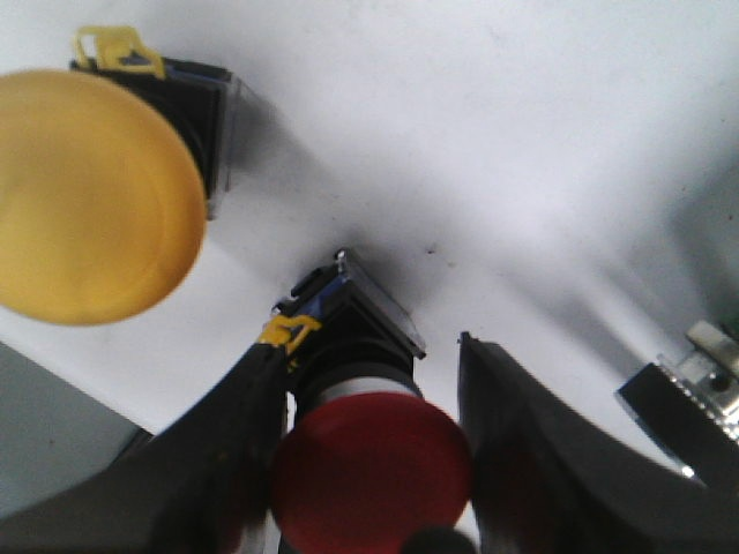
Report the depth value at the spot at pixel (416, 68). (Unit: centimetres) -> 15.2 cm
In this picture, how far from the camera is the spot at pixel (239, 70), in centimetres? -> 14.8 cm
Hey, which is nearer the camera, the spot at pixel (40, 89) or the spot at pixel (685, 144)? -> the spot at pixel (40, 89)
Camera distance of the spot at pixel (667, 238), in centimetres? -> 17.6 cm
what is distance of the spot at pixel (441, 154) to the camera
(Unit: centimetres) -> 16.1 cm
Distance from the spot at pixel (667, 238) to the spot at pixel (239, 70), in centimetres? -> 13.5 cm
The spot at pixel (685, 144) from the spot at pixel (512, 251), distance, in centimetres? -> 5.7 cm
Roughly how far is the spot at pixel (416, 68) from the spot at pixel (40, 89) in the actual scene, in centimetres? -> 9.8 cm
